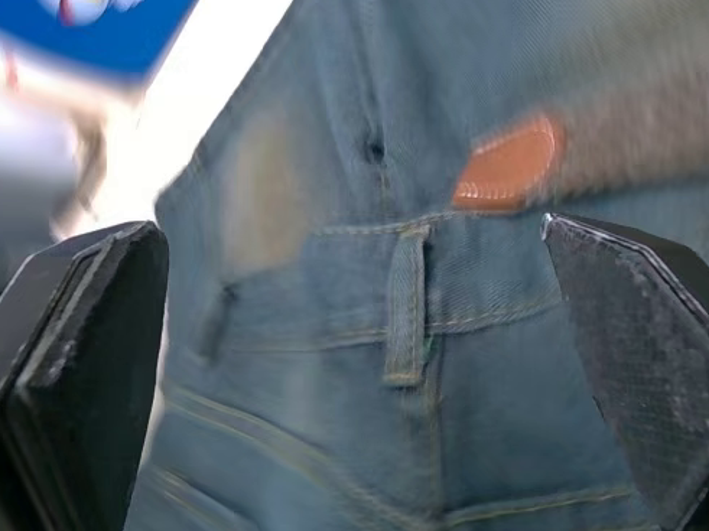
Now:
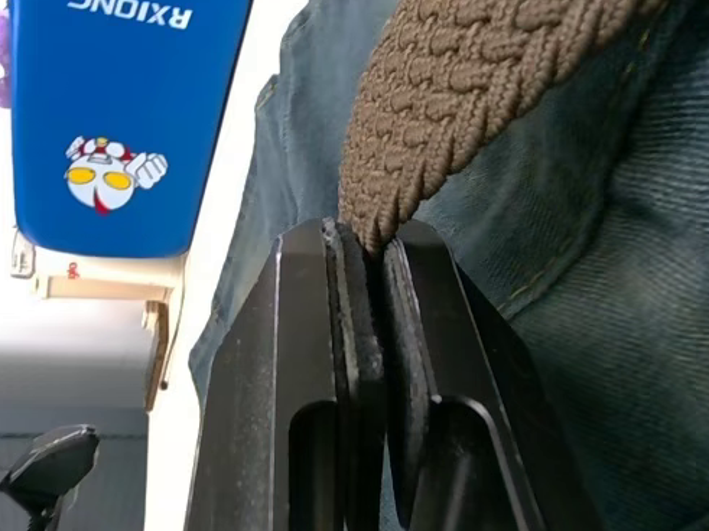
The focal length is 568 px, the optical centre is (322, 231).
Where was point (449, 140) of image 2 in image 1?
moved
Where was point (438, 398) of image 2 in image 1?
on the gripper
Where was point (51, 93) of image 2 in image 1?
out of view
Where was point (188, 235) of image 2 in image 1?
[154, 71]
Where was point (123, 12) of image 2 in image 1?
out of view
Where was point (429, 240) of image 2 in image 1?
on the gripper
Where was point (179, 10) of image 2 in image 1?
out of view
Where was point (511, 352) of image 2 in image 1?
on the gripper
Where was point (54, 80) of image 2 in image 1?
out of view
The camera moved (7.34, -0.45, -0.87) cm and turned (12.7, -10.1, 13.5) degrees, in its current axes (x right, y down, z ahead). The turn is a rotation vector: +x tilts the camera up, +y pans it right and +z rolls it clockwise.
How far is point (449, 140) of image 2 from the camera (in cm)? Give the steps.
Match in image 1: it moved, so can't triangulate
Estimated depth ≈ 6.6 cm
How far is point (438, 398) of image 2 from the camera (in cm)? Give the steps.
Match in image 1: it moves with the camera, so can't triangulate
Estimated depth ≈ 5.7 cm
